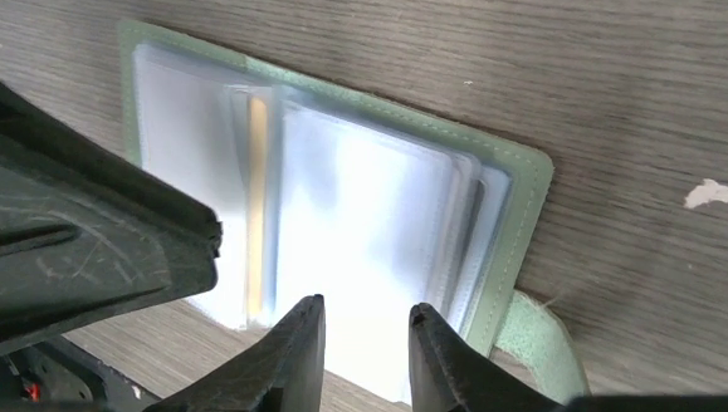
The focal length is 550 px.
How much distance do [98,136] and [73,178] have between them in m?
0.12

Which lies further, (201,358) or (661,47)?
(201,358)

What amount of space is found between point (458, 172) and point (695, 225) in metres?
0.06

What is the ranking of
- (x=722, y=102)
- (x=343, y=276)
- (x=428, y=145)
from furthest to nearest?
(x=343, y=276) → (x=428, y=145) → (x=722, y=102)

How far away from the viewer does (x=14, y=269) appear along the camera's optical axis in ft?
0.42

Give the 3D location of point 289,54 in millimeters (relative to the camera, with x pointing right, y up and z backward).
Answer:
(-23, 46, -173)

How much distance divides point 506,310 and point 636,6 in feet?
0.28

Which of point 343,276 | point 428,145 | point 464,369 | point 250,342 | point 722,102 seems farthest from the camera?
point 250,342

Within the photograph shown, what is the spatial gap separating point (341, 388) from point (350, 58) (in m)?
0.13

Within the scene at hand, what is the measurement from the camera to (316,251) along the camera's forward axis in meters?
0.18

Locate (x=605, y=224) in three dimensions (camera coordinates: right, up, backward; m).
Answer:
(0.062, -0.005, -0.137)

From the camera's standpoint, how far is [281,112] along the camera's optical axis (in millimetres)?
176

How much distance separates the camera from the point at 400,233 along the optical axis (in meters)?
0.17

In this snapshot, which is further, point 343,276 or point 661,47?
point 343,276

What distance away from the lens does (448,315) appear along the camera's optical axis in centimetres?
17.0

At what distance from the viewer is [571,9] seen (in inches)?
4.95

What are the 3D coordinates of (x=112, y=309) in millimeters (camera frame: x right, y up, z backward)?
(-63, -26, -136)

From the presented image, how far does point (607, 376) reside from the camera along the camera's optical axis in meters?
0.15

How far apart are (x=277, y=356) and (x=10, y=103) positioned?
107 millimetres

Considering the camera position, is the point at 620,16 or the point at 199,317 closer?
the point at 620,16

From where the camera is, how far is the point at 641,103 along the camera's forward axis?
4.88 inches

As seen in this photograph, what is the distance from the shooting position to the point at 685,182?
4.88 inches

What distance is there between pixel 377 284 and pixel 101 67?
14.5 cm
